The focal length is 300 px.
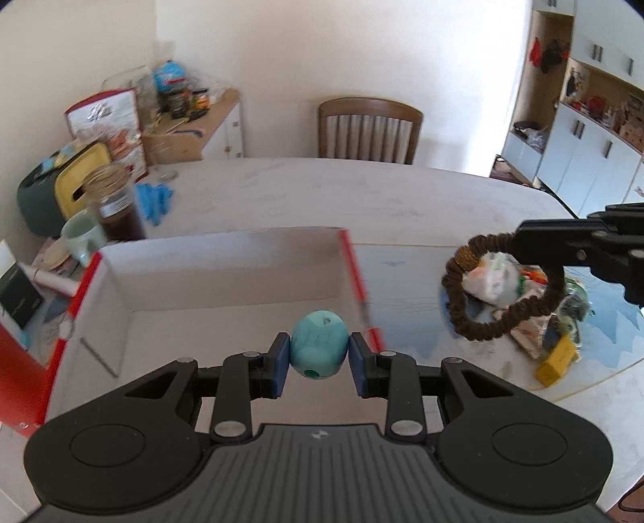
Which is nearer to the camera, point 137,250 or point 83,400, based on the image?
point 83,400

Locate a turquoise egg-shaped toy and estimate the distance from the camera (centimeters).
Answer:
[318, 346], 13.8 centimeters

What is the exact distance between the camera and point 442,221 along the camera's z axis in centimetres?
52.3

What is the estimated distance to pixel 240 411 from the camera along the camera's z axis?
7.0 cm

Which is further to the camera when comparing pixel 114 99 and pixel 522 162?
pixel 522 162

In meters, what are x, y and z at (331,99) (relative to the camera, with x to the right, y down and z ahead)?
(0.048, -0.661, 1.061)

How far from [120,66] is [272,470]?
3.739 feet

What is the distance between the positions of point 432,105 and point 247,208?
111.5 cm

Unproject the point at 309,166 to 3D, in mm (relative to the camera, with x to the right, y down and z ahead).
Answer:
(-20, -225, 645)

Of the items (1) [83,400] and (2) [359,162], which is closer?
(1) [83,400]

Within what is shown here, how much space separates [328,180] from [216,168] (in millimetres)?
259

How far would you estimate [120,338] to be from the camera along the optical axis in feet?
0.987

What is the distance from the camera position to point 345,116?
1140 mm

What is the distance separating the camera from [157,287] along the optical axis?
32.6cm

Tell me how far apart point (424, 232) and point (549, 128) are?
275.2cm

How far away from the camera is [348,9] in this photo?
2.829 ft

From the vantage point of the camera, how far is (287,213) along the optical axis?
0.513 meters

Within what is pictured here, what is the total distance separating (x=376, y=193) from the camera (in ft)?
1.890

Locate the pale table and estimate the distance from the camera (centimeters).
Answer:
(362, 193), 57.4 centimeters

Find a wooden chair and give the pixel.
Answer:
[369,131]
